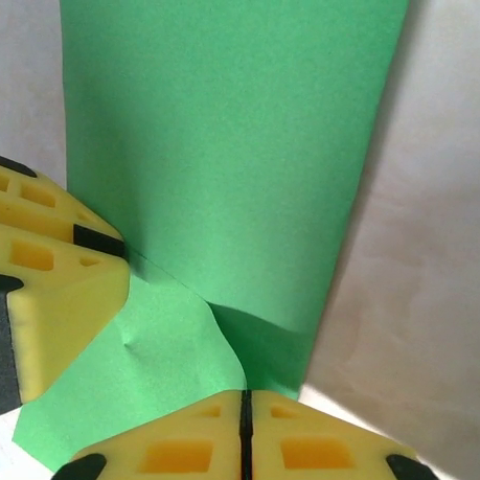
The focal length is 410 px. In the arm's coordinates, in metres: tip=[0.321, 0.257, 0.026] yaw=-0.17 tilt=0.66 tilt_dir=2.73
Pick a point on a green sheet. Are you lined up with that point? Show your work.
Green sheet: pixel (221, 117)
Where the gripper would land if it went straight down: (283, 380)
Error right in the image ≈ -0.018 m
Error up in the image ≈ 0.064 m
Image right, in the arm's axes = (cos(yaw), sin(yaw)) = (cos(-0.17), sin(-0.17)) = (0.986, -0.169)
Image up, in the arm's axes = (-sin(yaw), cos(yaw)) = (0.169, 0.986)
Move = error right × image right + error up × image up = -0.018 × (0.986, -0.169) + 0.064 × (0.169, 0.986) = (-0.007, 0.066) m
Goal = tip + move = (0.321, 0.257) + (-0.007, 0.066) = (0.314, 0.323) m
Length of the move = √((-0.007)² + 0.066²) = 0.066 m
Lined up (within 0.02 m)? 0.066 ≥ 0.02, so no
